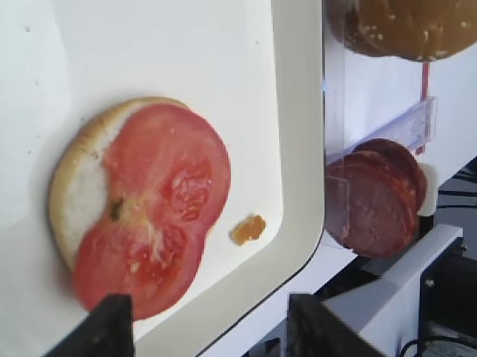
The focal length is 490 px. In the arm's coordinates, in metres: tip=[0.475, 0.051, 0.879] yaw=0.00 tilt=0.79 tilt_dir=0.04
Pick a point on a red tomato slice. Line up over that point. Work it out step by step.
Red tomato slice: at (165, 162)
Spot straight below the gripper: (24, 228)
Gap right in the image ≈ 0.049 m
Gap up in the image ≈ 0.022 m
Image right, in the arm's axes = (cos(yaw), sin(yaw)) = (cos(0.00), sin(0.00)) = (1.000, 0.000)
Image up, in the arm's axes = (-sin(yaw), cos(yaw)) = (0.000, 1.000)
Move = gap right * image right + gap up * image up = 0.049 * (1.000, 0.000) + 0.022 * (0.000, 1.000) = (0.049, 0.022) m
New position = tip + move = (0.475, 0.051) + (0.049, 0.022) = (0.524, 0.073) m
Distance to move = sqrt(0.049^2 + 0.022^2) = 0.054 m
Lined up to begin with (within 0.02 m)? 0.054 >= 0.02, so no
